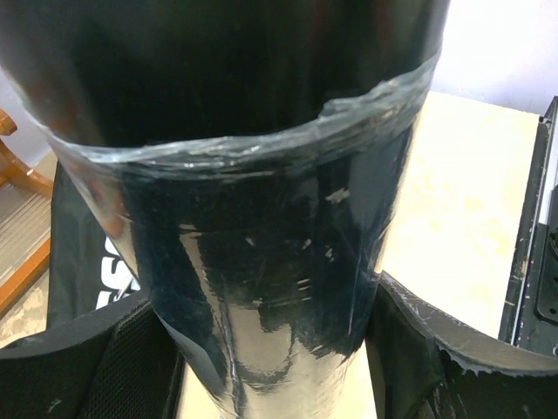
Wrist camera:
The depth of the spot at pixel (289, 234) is 0.06 m.
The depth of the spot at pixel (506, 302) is 0.39 m.
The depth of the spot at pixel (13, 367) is 0.06 m.
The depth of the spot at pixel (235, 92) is 0.05 m.
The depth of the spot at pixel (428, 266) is 0.43 m.
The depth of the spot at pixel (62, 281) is 0.45 m.
